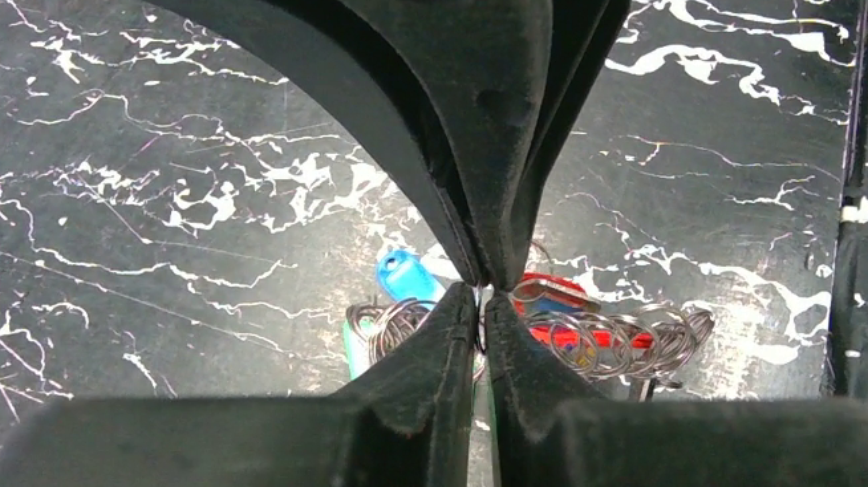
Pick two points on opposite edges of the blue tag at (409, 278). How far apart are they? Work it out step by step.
Actual size ≈ 2.2 cm
Endpoints: (391, 295), (424, 266)
Size in pixels = √((424 − 391)² + (295 − 266)²) = 44 px
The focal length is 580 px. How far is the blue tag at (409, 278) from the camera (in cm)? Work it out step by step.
Distance = focal length × actual size / size in pixels = 580 × 2.2 / 44 = 29.0 cm
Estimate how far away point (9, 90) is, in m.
0.386
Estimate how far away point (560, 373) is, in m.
0.087
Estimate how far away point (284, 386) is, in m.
0.277
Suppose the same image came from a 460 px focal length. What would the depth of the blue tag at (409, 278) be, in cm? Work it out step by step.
Distance = focal length × actual size / size in pixels = 460 × 2.2 / 44 = 23.0 cm
